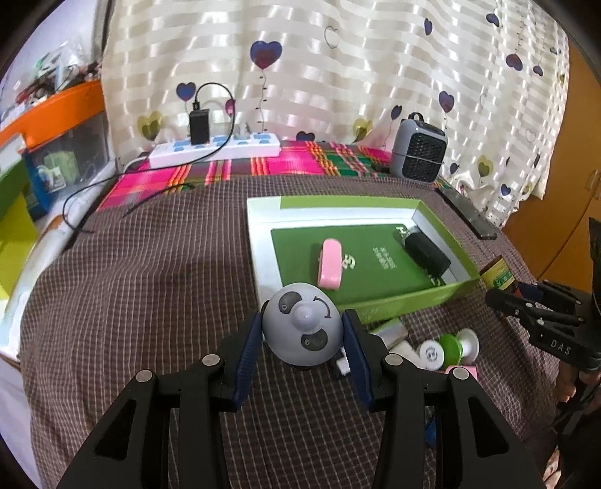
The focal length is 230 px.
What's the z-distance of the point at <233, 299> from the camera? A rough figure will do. Roughly 19 cm.
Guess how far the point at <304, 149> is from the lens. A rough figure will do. About 46 cm.
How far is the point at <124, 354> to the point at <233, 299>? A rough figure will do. Best guess: 11 cm.
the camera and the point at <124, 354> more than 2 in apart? Yes.
